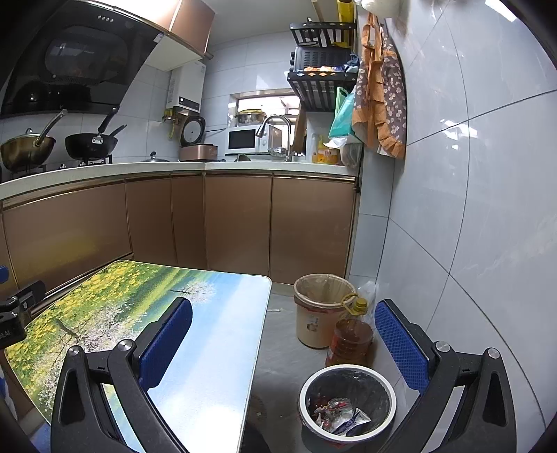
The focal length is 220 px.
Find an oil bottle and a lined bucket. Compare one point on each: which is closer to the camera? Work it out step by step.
Oil bottle: pixel (350, 340), depth ≈ 67.9 cm
Lined bucket: pixel (319, 314), depth ≈ 81.2 cm
Comparison: 67.9 < 81.2
Closer: oil bottle
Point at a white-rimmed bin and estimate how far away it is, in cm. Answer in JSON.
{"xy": [392, 401], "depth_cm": 37.0}
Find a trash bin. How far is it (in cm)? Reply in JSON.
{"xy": [348, 401], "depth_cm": 45.7}
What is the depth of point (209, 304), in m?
0.462
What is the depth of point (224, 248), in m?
1.359
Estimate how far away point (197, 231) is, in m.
1.280
